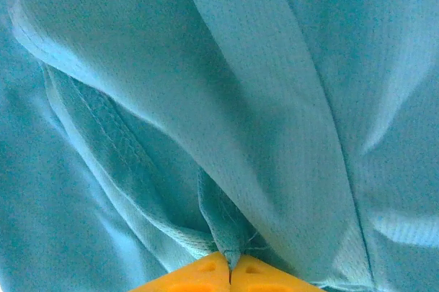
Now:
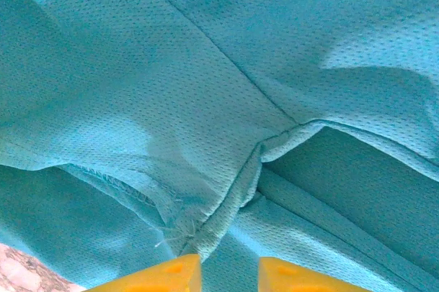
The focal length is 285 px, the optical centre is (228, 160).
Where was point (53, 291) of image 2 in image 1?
out of view
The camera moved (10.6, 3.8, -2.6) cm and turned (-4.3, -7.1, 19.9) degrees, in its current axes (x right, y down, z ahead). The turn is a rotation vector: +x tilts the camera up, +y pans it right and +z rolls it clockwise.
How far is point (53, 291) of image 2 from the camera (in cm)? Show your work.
Same point in image 1: out of view, so can't triangulate
Depth by eye ≈ 18.9 cm
